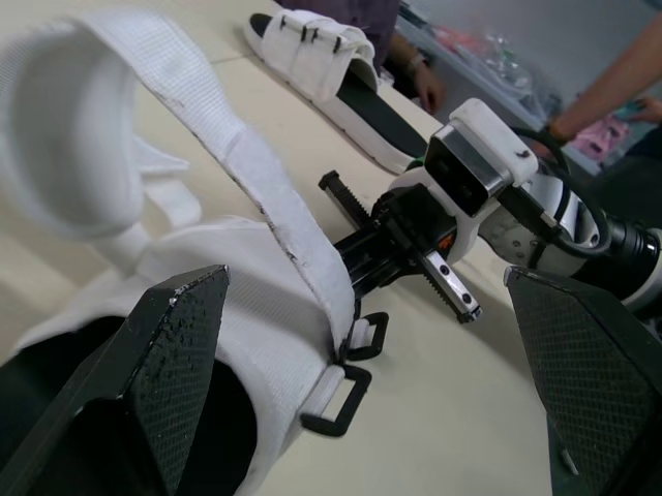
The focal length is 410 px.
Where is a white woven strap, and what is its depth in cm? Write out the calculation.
Position in the image: (311, 49)
Edge pixels: (263, 37), (376, 79)
Apparent span = √((376 - 263)² + (79 - 37)²) = 121 px
True span ≈ 13.3 cm
Depth = focal length · true span / apparent span = 410 · 13.3 / 121 = 45.1 cm
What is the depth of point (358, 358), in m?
0.152
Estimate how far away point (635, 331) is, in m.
0.066
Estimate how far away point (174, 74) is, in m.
0.090
